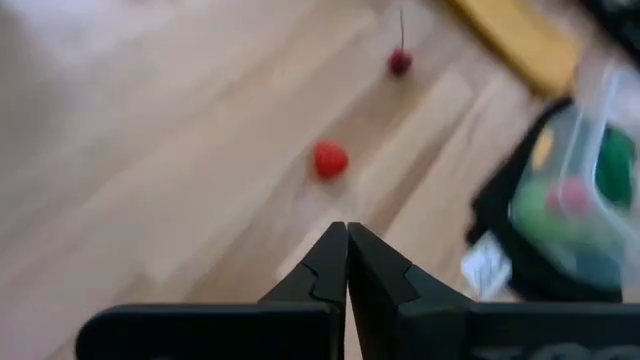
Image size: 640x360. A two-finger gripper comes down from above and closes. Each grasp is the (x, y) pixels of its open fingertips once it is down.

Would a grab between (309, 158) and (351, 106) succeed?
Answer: No

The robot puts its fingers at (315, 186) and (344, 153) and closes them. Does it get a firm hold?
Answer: Yes

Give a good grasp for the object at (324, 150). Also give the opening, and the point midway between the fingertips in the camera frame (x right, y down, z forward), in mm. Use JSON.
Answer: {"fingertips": [[294, 155], [357, 175]], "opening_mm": 50, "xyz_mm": [3, -12, 240]}

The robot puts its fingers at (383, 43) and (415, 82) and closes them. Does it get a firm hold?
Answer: Yes

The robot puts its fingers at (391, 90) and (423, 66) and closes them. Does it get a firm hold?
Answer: No

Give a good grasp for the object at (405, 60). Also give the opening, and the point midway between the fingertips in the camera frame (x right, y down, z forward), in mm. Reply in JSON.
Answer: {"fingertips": [[380, 77], [413, 54]], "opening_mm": 56, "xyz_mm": [71, -110, 303]}

